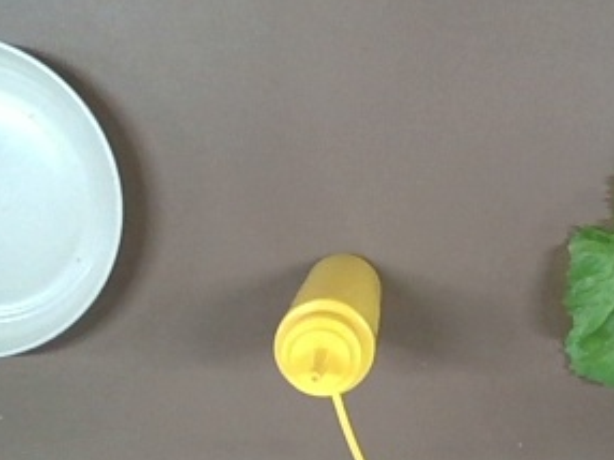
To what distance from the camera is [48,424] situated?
0.572 m

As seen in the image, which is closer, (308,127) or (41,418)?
(308,127)

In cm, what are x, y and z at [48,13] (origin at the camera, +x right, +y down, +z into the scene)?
(-15.6, -13.2, 52.9)

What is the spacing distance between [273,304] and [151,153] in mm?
122

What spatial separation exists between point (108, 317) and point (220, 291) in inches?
2.97

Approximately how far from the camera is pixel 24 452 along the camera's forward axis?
577 millimetres

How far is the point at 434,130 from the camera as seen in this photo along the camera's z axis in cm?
50.9

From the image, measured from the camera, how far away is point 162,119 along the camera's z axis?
530mm

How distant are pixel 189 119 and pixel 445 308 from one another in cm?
19.9

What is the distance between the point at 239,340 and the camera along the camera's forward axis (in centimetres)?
54.6

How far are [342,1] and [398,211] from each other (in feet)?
0.435

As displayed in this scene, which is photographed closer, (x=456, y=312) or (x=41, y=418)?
(x=456, y=312)

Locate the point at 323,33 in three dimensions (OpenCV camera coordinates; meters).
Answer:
(0.011, -0.119, 0.509)

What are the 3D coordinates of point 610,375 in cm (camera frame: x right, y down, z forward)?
(19.1, 9.1, 50.3)

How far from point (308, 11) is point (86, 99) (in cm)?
14.8

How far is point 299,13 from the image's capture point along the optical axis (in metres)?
0.509

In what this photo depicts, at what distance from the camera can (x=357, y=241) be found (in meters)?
0.526

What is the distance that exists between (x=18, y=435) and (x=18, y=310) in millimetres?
88

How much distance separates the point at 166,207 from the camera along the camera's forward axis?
1.767 feet

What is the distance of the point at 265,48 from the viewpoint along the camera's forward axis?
0.515 m

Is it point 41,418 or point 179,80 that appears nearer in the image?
point 179,80
